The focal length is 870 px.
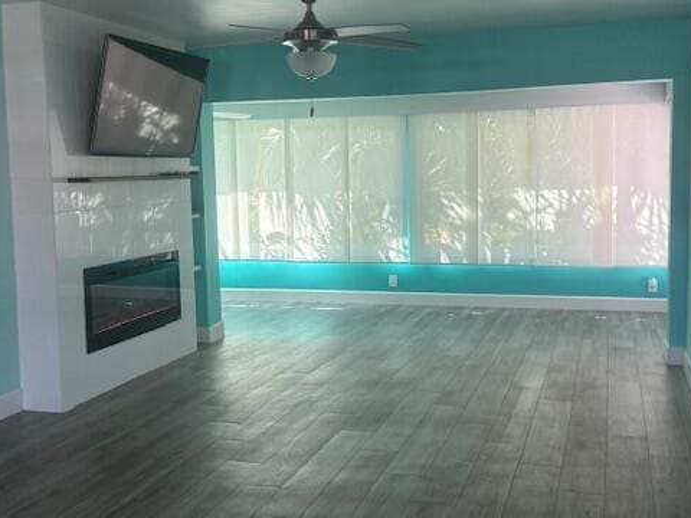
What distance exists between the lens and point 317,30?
4.41 metres

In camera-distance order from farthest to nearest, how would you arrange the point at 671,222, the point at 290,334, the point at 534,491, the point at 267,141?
the point at 267,141 → the point at 290,334 → the point at 671,222 → the point at 534,491

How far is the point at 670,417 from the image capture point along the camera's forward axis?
4.94 m

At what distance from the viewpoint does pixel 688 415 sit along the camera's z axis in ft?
16.3

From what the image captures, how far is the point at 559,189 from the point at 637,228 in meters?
0.84

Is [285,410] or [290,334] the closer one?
[285,410]

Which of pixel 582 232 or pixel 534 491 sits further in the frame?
pixel 582 232

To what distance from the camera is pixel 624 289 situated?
28.1 ft

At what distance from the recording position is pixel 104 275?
5734mm

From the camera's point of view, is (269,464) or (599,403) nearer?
(269,464)

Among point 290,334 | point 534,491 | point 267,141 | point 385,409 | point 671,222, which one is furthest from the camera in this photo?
point 267,141

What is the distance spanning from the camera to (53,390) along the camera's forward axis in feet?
17.4

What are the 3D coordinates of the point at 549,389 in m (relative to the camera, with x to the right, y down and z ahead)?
(1.32, 0.84, 5.62)

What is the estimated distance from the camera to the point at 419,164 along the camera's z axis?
917 cm

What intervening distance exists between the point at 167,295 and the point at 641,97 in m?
4.85

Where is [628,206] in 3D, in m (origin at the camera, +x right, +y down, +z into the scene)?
(2.76, -0.51, 8.47)

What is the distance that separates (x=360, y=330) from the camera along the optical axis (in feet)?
25.8

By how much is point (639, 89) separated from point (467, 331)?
2887 mm

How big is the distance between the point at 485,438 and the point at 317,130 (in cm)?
551

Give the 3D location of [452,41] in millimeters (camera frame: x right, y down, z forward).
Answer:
(843, -1714, 6817)

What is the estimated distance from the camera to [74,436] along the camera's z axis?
4.81 meters

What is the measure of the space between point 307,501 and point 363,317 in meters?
4.78

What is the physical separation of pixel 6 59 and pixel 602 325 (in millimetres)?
5360
